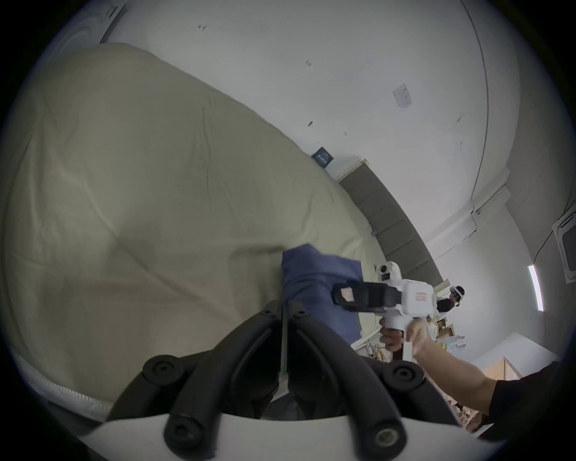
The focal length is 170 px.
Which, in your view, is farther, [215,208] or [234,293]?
[215,208]

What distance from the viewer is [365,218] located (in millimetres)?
1131

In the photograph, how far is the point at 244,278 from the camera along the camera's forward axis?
20.9cm

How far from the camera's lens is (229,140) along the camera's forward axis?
38.4 centimetres

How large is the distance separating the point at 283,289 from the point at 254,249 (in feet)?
0.24

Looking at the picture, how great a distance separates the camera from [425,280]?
763 millimetres

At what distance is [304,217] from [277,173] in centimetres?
16.1

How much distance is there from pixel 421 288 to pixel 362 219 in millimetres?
862

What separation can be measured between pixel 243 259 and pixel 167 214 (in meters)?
0.12

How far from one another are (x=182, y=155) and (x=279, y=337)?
0.977ft

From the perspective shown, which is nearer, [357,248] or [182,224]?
[182,224]

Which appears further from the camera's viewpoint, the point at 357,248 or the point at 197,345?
the point at 357,248

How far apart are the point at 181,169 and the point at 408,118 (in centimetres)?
176.2

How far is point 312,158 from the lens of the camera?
1.29 metres

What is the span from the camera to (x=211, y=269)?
0.594 ft

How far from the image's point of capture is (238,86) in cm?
72.6

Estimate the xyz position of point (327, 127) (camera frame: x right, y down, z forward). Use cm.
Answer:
(28.8, -76.8, 108.6)

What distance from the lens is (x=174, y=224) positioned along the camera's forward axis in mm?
171

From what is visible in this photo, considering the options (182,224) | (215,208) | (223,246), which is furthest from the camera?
(215,208)

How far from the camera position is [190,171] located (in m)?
0.23

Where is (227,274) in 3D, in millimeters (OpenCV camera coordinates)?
(-74, 53, 194)

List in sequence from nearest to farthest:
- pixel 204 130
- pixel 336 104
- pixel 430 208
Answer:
pixel 204 130 → pixel 336 104 → pixel 430 208

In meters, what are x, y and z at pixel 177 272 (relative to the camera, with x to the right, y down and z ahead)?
(-0.114, 0.042, 0.147)
